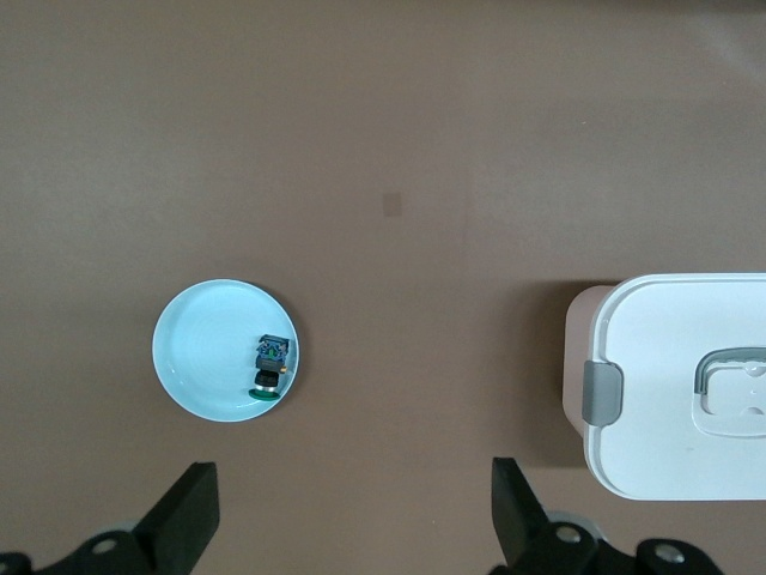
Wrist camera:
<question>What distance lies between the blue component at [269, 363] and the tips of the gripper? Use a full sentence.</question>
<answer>The blue component at [269, 363] lies roughly 43.3cm from the fingertips.</answer>
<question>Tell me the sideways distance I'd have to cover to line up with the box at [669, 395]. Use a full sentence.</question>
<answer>Lining my fingers up with the box at [669, 395] takes a sideways move of 29.2cm to the right.</answer>
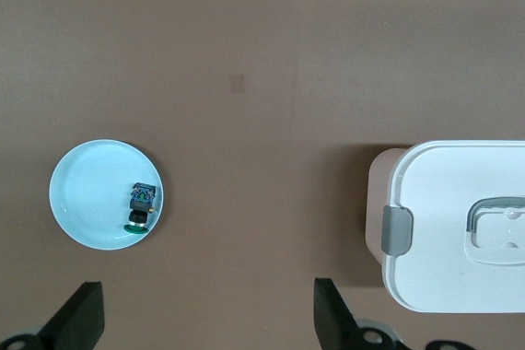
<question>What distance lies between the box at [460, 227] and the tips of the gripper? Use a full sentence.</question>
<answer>The box lies roughly 43.1cm from the fingertips.</answer>
